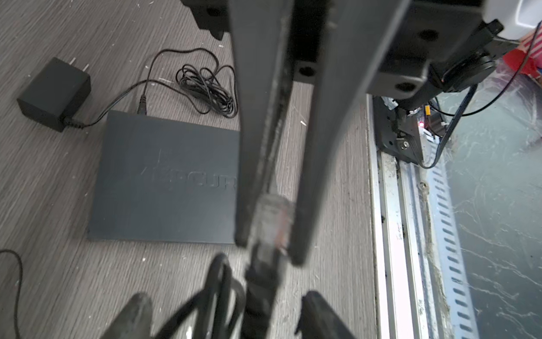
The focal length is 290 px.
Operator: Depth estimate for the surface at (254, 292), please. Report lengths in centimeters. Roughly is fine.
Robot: Around 9 centimeters.
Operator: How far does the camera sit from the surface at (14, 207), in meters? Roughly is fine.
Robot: Around 0.19 meters.
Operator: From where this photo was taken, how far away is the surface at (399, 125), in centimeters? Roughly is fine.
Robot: Around 44 centimeters.
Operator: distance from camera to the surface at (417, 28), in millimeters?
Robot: Around 108 millimeters.
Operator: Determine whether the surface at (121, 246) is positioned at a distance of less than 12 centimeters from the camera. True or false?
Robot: False.
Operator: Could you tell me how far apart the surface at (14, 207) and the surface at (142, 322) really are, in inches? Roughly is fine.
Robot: Around 7 inches.
